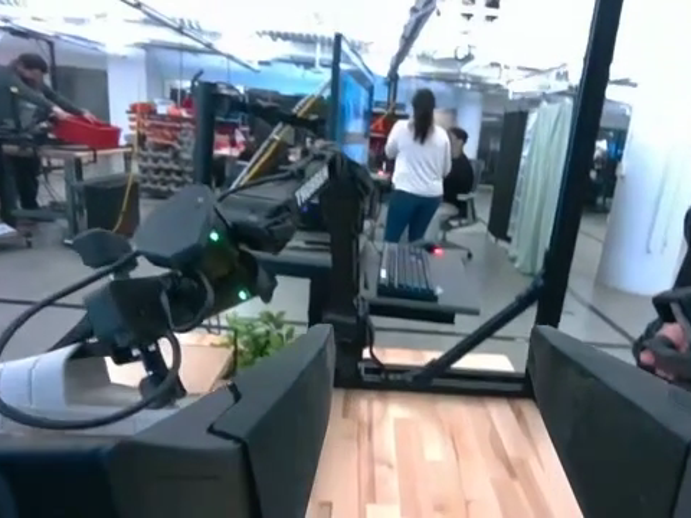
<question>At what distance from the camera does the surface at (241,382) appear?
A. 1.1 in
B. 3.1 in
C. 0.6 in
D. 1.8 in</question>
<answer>B</answer>
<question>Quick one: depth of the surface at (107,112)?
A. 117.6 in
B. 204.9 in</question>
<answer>B</answer>
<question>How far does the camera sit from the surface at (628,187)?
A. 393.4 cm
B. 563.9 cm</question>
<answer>A</answer>
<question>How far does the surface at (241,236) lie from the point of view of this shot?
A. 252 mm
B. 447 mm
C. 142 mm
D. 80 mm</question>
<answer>B</answer>
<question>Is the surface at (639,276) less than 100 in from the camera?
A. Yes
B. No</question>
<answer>B</answer>
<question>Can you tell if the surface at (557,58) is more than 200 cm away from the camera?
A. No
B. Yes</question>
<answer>B</answer>
